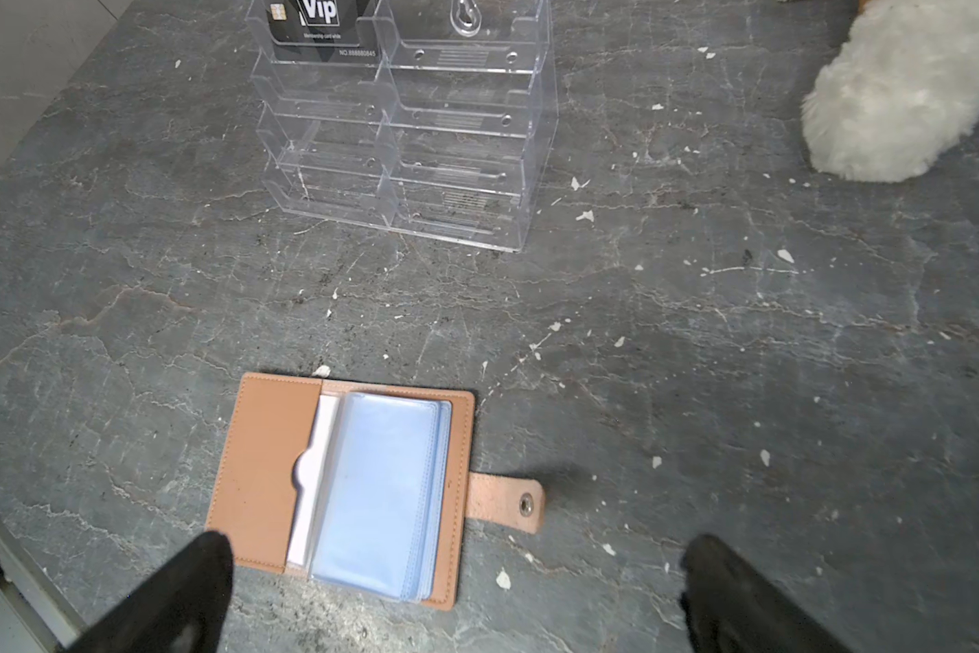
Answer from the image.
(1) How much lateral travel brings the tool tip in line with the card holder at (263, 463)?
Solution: 119 mm to the left.
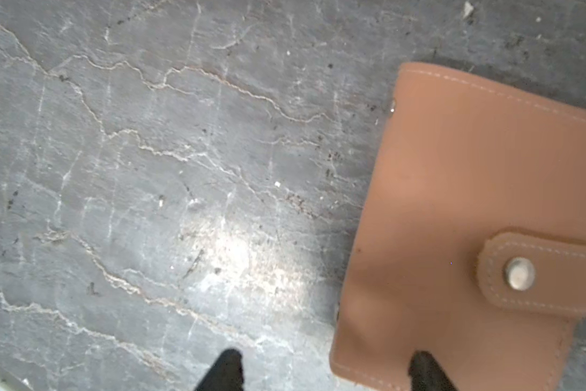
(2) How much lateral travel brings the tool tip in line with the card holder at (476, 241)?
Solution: 50 mm to the right.
